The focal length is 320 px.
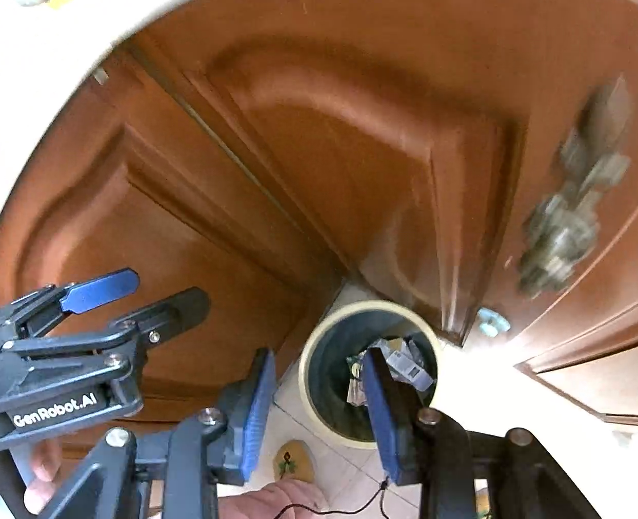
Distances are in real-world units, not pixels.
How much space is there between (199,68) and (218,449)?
0.219 metres

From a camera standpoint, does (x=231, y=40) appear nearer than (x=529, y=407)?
Yes

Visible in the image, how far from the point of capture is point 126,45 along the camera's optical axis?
17.0 cm

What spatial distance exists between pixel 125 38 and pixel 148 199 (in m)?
0.158

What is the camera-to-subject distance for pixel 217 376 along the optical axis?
490 millimetres

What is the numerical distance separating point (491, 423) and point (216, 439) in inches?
24.65

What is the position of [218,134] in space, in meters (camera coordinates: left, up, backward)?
(0.095, 0.120, -0.274)

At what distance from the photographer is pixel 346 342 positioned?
529mm

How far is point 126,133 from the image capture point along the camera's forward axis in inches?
8.59

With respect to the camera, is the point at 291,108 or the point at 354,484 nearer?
the point at 291,108

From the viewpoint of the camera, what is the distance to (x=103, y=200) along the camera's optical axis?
0.231 metres

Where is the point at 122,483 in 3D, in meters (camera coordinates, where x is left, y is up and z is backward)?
(0.043, -0.048, -0.045)

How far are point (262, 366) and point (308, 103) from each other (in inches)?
5.45

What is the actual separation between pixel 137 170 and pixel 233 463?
26.8 centimetres

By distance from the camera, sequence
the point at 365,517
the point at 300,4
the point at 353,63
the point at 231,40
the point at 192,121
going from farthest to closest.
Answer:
the point at 365,517 > the point at 192,121 > the point at 231,40 > the point at 353,63 > the point at 300,4

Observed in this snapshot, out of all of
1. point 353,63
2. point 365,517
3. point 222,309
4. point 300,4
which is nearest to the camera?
point 300,4

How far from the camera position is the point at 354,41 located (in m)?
0.098

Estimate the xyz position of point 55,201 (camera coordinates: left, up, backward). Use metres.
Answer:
(0.217, 0.051, -0.189)

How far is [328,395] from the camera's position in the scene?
1.651ft

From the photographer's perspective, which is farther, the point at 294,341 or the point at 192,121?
the point at 294,341

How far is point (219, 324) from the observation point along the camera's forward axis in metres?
0.447

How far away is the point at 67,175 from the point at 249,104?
16.1 cm

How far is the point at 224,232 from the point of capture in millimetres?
375
